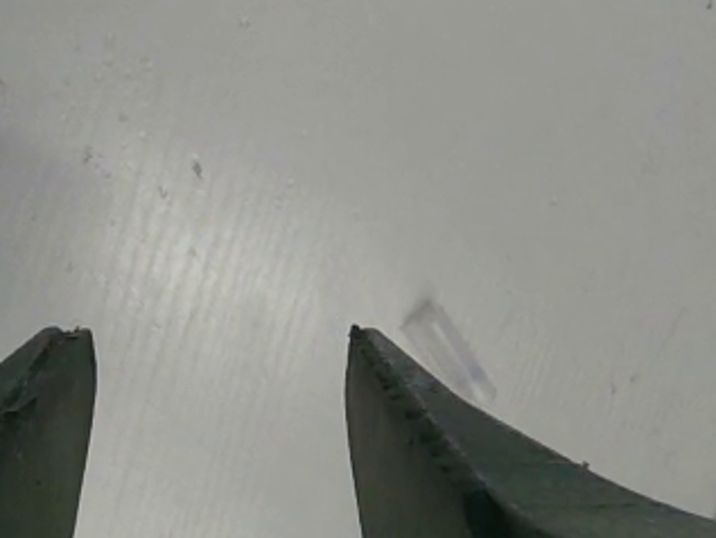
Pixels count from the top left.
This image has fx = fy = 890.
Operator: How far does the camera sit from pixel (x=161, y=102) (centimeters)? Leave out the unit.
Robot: 26.9
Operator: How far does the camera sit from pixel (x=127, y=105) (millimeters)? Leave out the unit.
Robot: 264
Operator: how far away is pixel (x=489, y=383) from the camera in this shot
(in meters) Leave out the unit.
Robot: 0.337
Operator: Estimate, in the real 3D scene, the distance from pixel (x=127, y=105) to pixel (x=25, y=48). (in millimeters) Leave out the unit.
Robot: 35
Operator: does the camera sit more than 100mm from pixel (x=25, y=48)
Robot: yep
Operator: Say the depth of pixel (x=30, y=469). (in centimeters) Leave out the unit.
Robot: 10.1
